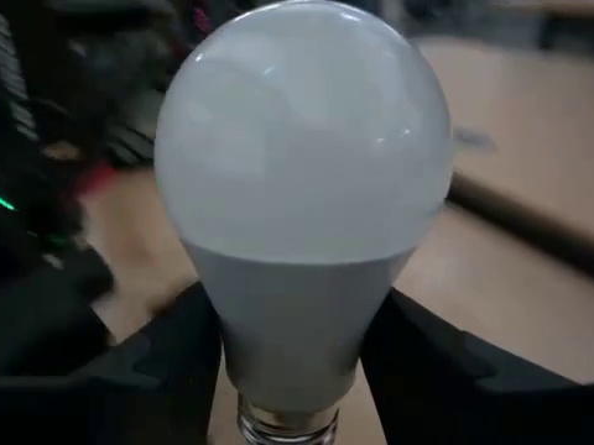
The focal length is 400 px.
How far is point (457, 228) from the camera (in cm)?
47.5
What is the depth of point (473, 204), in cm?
52.0
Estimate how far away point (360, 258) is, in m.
0.069
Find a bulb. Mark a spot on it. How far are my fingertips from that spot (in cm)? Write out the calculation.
Where the fingertips would meet: at (286, 293), depth ~ 10.9 cm
Bulb: at (303, 160), depth ~ 6.6 cm
Forward = object depth - fingertip depth = 6.6 - 10.9 = -4.3 cm
Right of the fingertips ~ -0.1 cm
Down from the fingertips ~ -2.9 cm
Straight-line distance = sqrt(forward**2 + right**2 + down**2) = sqrt((-4.3)**2 + (-0.1)**2 + (-2.9)**2) = 5.2 cm
